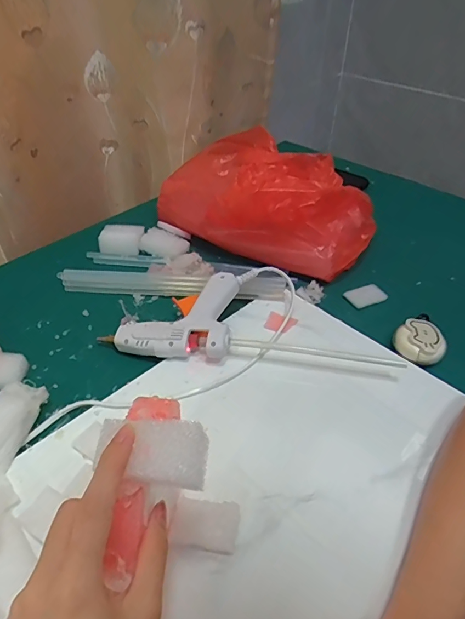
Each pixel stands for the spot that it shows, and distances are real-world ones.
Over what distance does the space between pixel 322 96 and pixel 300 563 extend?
44.05 inches

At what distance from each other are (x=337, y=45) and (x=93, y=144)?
68.8 centimetres

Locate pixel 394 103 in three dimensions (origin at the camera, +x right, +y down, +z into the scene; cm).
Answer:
(38.7, -49.3, 103.2)

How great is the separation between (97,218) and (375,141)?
2.454 feet

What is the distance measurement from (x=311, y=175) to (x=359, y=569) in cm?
39.3

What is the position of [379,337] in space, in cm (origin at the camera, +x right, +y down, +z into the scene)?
(15.9, 3.0, 46.6)

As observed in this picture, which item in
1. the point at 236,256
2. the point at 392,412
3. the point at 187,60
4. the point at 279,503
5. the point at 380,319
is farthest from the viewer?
the point at 187,60

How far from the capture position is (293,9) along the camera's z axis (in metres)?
0.938

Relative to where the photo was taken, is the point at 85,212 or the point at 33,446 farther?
the point at 85,212

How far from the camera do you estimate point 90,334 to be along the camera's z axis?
473mm

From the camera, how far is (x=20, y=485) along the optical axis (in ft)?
1.115

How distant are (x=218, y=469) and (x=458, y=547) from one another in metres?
0.174

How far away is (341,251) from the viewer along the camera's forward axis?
0.546 meters

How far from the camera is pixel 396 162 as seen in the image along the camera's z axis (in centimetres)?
111.5

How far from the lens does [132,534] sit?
0.743ft

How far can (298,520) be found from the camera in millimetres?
323

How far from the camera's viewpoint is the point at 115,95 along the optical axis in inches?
26.54

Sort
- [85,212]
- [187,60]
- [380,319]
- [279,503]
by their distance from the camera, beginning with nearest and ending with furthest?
[279,503] → [380,319] → [187,60] → [85,212]

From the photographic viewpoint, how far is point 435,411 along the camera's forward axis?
402 millimetres

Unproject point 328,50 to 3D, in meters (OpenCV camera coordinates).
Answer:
(0.232, -0.626, 1.044)

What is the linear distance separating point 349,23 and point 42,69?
2.478 ft

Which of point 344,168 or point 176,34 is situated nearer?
point 176,34

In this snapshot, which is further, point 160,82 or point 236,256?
point 160,82
